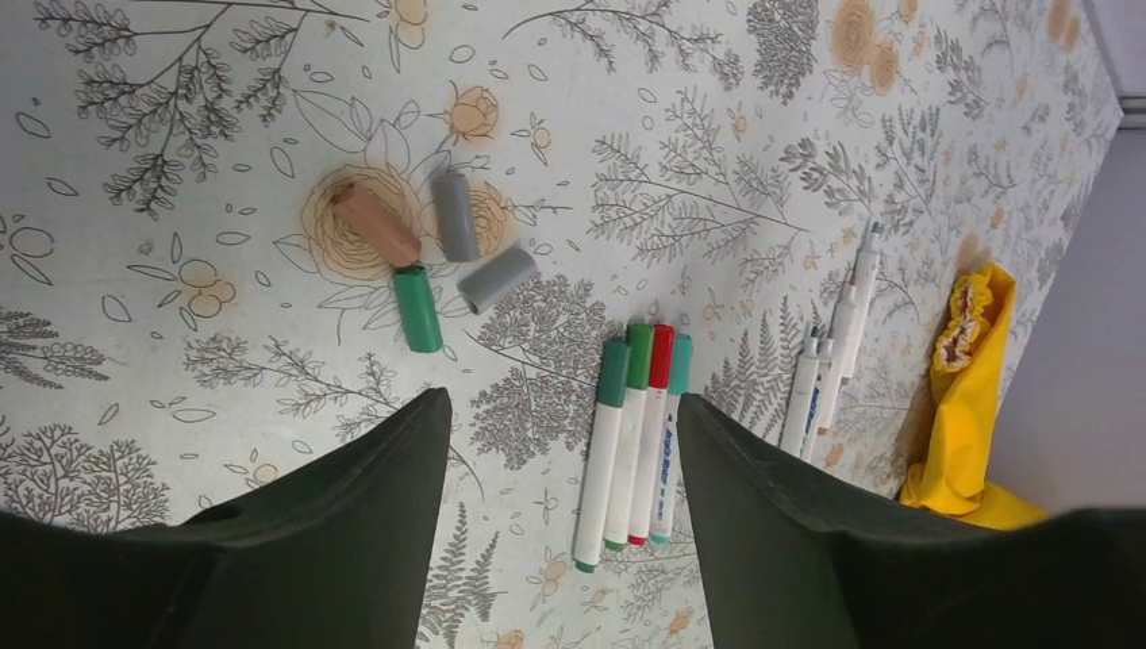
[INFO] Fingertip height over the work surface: 91 mm
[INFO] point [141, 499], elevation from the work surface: 0 mm
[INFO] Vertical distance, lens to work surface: 202 mm
